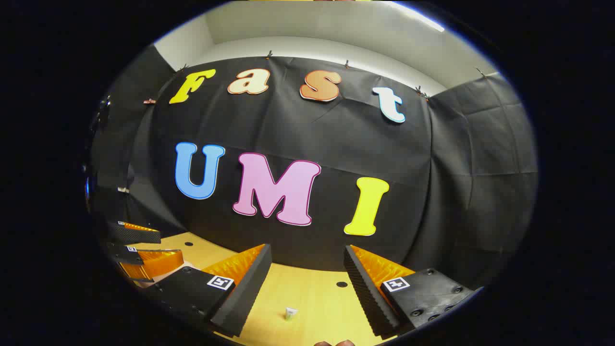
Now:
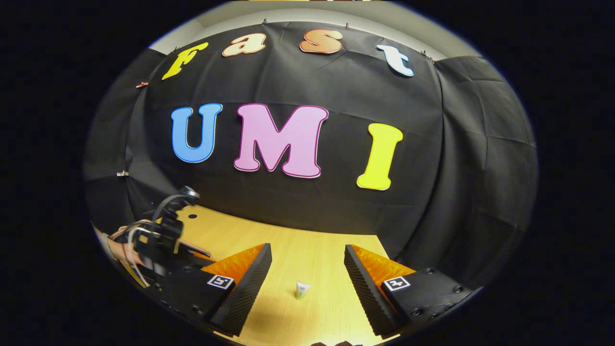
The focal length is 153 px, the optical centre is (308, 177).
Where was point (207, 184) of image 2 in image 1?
[205, 218]
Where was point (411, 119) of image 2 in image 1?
[398, 169]
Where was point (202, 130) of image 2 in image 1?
[205, 170]
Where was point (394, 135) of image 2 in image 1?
[381, 187]
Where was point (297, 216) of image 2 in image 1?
[288, 257]
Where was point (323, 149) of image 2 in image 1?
[314, 201]
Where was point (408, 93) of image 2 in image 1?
[398, 142]
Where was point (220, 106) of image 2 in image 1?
[223, 150]
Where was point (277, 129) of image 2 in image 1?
[274, 181]
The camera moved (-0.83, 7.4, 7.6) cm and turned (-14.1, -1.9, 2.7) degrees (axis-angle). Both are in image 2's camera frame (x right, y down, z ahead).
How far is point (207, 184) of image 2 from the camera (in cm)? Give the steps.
Match in image 1: (205, 218)
Lens distortion: too large to triangulate
Estimated depth ≈ 67.1 cm
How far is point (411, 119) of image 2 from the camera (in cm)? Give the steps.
Match in image 1: (398, 169)
Lens distortion: too large to triangulate
Estimated depth ≈ 54.2 cm
